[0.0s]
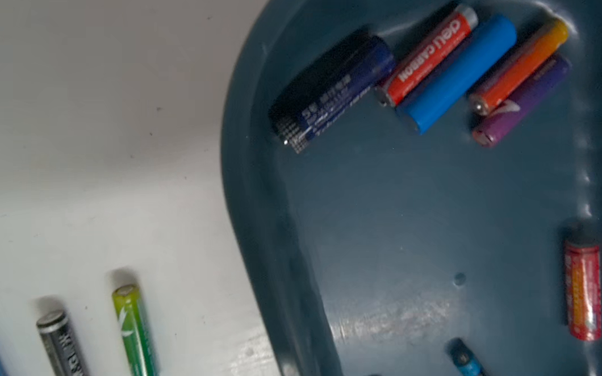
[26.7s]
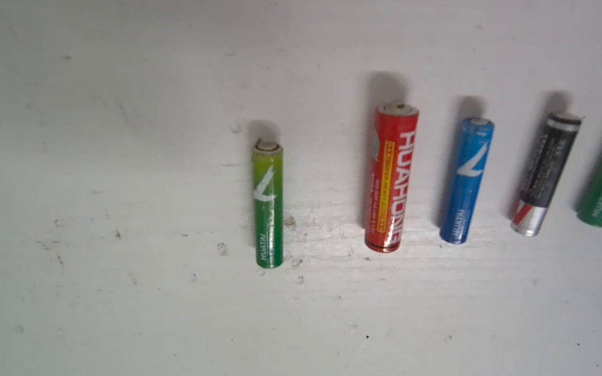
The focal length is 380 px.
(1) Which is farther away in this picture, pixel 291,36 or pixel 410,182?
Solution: pixel 410,182
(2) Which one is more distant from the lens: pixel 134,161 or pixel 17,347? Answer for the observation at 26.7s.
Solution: pixel 17,347
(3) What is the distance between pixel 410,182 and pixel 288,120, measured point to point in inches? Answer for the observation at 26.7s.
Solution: around 1.9 in
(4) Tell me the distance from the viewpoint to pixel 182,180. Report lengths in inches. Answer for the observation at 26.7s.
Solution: around 5.2 in
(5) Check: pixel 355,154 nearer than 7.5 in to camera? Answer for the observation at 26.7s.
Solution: yes
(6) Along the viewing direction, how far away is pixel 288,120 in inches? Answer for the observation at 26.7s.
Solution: around 5.0 in
